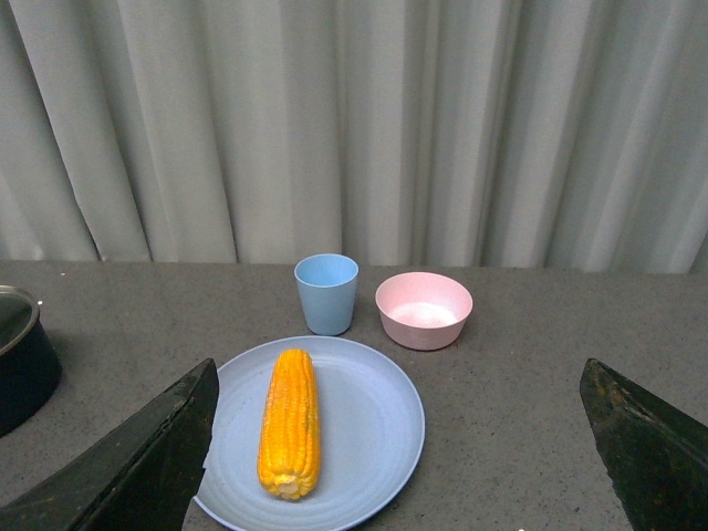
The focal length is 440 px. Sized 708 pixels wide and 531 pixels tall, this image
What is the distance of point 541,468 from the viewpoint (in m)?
0.39

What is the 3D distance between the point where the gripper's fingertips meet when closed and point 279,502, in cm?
31.3

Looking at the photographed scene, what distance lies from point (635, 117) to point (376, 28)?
1.182ft

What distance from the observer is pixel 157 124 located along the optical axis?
587 mm

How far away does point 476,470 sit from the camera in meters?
0.39

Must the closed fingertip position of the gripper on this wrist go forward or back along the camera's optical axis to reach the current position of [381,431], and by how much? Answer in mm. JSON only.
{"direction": "forward", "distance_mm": 318}

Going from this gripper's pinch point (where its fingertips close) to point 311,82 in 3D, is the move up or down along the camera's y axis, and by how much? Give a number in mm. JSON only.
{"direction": "up", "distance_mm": 266}

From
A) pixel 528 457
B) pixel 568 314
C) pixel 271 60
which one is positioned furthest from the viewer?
pixel 568 314

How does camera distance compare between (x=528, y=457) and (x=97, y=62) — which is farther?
(x=97, y=62)

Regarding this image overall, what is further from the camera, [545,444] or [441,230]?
[441,230]

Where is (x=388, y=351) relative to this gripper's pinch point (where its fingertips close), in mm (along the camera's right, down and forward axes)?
(33, 74, 428)

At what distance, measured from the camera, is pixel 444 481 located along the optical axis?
379 mm

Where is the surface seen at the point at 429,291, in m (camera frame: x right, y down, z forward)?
(0.101, 0.028, 0.595)

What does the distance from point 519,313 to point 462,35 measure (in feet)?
1.21

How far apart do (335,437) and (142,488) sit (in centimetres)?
36.6

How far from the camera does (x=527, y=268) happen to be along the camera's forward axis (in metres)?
0.70

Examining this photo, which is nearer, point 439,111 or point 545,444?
point 545,444

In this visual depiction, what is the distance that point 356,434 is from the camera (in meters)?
0.42

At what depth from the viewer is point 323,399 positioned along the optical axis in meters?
0.45

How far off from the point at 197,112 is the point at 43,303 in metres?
0.35

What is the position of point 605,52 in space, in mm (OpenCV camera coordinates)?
(328, -286, 570)

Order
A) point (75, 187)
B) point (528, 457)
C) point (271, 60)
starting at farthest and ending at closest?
point (75, 187), point (271, 60), point (528, 457)

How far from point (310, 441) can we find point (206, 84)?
475 mm

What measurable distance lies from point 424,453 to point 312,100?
0.45 meters

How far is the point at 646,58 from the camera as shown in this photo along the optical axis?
548mm

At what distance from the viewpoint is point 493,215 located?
698 millimetres

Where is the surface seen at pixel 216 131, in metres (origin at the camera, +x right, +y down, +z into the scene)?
(-0.196, -0.198, 0.622)
